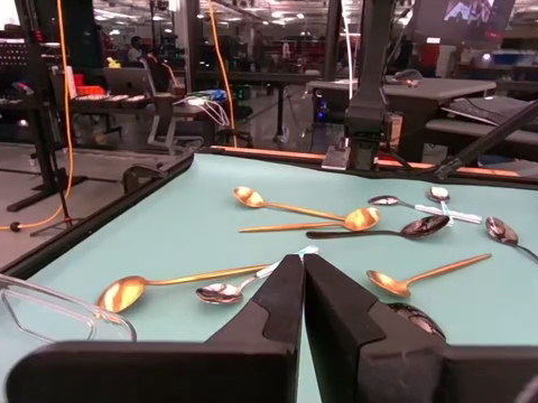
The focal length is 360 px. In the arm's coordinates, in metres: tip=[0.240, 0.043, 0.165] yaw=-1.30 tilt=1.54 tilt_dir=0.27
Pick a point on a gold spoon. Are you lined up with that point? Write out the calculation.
Gold spoon: at (398, 287)
Going straight down, the gripper lands: below the picture
Gap right in the picture ≈ 0.132 m
Gap up in the picture ≈ 0.223 m
Picture right, in the arm's axes = (cos(yaw), sin(yaw)) = (cos(-1.30), sin(-1.30)) = (0.267, -0.964)
Picture up, in the arm's axes = (-sin(yaw), cos(yaw)) = (0.964, 0.267)
Move = gap right × picture right + gap up × picture up = 0.132 × (0.267, -0.964) + 0.223 × (0.964, 0.267) = (0.250, -0.068) m
New position = tip + move = (0.240, 0.043) + (0.250, -0.068) = (0.490, -0.025) m
Length of the move = √(0.250² + (-0.068)²) = 0.259 m
Lined up (within 0.02 m)? 0.259 ≥ 0.02, so no
